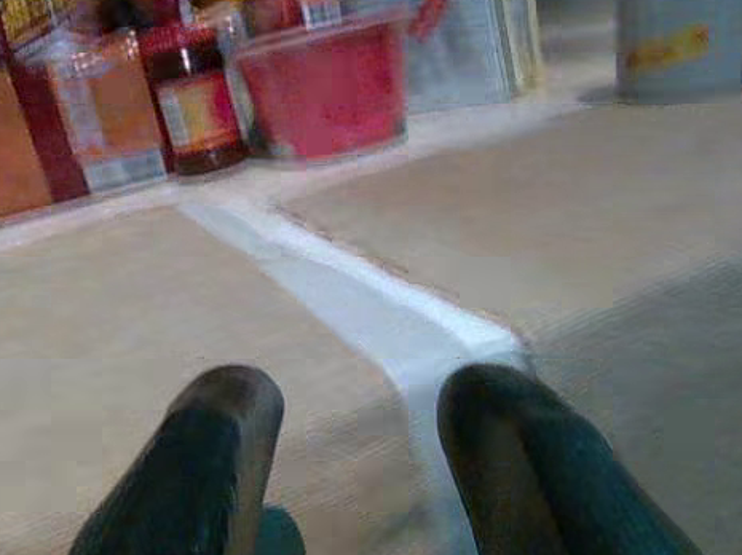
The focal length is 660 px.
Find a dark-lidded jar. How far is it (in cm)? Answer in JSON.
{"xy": [184, 62], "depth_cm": 47.6}
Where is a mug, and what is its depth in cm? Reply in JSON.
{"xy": [694, 7], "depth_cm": 34.5}
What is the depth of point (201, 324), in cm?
22.7
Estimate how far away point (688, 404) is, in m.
0.20
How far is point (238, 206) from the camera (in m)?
0.38
